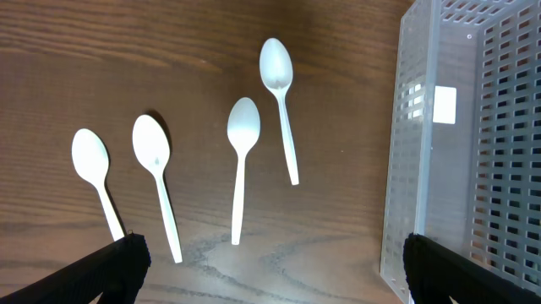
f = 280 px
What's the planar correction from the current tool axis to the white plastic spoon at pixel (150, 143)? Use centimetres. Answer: left: 14 centimetres; down: 5 centimetres
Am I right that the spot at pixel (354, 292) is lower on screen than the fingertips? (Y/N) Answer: Y
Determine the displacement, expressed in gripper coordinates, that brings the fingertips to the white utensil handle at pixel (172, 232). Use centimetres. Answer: left: 11 centimetres; down: 14 centimetres; forward: 17 centimetres
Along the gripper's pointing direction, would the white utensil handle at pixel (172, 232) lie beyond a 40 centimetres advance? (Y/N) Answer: N
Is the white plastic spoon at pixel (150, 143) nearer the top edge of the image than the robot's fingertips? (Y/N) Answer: Y
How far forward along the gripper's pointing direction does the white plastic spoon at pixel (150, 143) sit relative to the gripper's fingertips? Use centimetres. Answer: 21 centimetres
